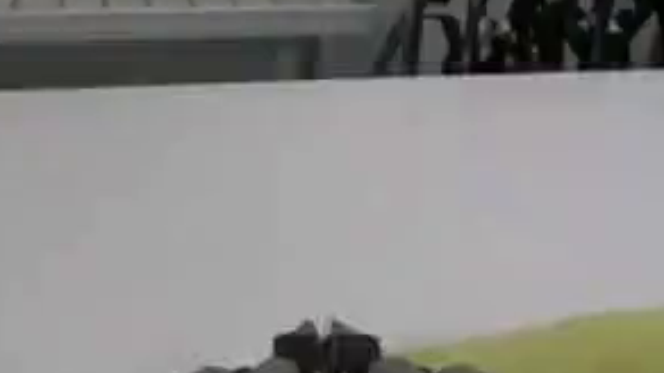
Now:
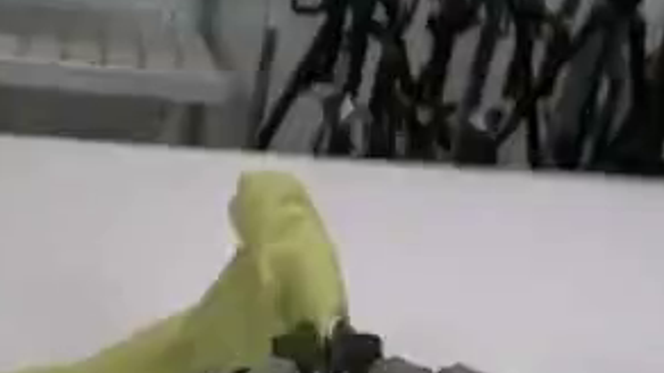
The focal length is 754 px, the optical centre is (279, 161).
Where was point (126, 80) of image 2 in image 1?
[266, 19]
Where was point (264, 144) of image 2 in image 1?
[387, 71]
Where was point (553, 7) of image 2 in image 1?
out of view
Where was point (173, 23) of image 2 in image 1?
out of view
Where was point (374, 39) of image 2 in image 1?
out of view
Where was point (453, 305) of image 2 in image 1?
out of view
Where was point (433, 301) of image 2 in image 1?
out of view
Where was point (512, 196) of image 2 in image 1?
out of view
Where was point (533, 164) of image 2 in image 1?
out of view
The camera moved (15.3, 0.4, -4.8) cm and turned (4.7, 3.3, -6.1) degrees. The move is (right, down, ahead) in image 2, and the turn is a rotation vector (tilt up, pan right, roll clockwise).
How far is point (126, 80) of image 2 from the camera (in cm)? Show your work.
Match in image 1: (266, 19)
Lens distortion: small
Corrected for the turn = (266, 19) rotated by (-4.7, -3.3, 6.1) degrees = (235, 79)
Disparity in x = 235 - 126 = 109 px
Pixels from centre = 235 - 279 = -44 px
Depth = (focal length × move right - pixels from centre × move ahead) / disparity = (754 × 15.3 - (-44) × (-4.8)) / 109 = (11536.2 - 211.2) / 109 = 11325 / 109 = 103.9 cm
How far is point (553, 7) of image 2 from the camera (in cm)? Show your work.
Match in image 1: out of view, so can't triangulate
Estimated depth ≈ 161.3 cm
